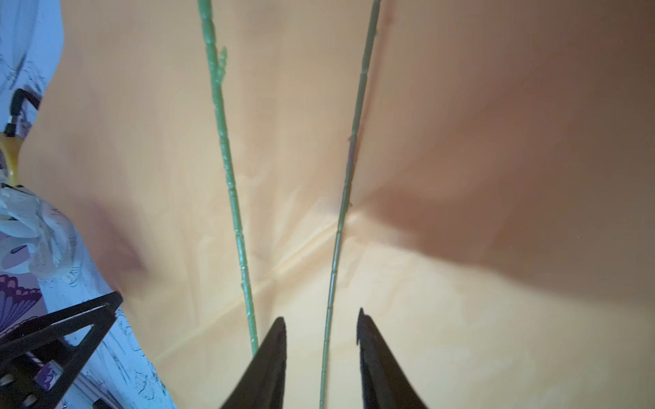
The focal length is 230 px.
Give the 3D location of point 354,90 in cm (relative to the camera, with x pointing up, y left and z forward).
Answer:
(5.2, -1.7, 11.8)

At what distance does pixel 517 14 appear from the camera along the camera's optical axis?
8.7 cm

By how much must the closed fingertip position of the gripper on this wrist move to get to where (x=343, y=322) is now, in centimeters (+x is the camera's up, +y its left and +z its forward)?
(-2.5, -1.6, 5.6)

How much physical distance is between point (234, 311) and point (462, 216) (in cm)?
18.3

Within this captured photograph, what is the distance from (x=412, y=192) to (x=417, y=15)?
0.074m

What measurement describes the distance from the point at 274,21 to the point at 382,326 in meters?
0.176

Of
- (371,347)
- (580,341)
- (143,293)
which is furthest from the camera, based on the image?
(143,293)

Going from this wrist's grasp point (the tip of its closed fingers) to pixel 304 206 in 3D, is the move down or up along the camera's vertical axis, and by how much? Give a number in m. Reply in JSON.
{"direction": "up", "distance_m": 0.046}

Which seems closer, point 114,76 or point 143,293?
point 114,76

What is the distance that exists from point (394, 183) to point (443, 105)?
0.129 feet

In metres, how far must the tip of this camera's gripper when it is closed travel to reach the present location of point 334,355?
0.084

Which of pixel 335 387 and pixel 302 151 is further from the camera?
pixel 335 387

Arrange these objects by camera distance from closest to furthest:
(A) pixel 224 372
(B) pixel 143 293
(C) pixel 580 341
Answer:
(C) pixel 580 341 < (A) pixel 224 372 < (B) pixel 143 293

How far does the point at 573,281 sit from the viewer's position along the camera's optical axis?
0.317 feet

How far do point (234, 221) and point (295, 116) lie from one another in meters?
0.088

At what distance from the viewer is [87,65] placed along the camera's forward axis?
0.698ft

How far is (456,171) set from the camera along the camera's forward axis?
10.6 cm

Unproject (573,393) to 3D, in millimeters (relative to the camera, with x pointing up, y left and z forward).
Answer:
(-83, -115, 105)

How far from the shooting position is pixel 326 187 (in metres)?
0.136

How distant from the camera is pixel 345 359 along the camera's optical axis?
0.511 ft

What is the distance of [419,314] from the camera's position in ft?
0.418

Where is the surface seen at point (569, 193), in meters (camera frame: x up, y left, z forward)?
(0.002, -0.099, 0.091)

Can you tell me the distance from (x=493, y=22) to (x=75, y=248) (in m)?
0.479

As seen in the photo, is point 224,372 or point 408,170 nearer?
point 408,170

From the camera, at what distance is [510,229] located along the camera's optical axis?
4.01 inches

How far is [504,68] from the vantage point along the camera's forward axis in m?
0.092

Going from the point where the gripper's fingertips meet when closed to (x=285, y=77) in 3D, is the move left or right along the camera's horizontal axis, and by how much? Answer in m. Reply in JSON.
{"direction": "left", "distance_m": 0.020}
